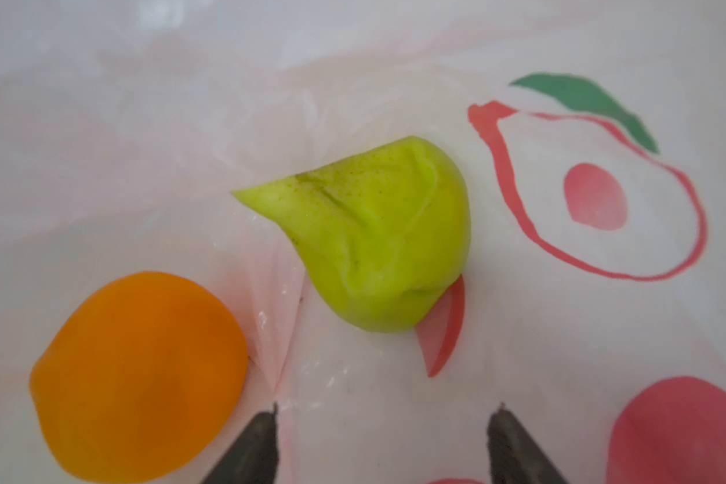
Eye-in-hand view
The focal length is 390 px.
How far must the fingertips go to be at the fruit at (372, 216)? Answer: Approx. 71 millimeters.
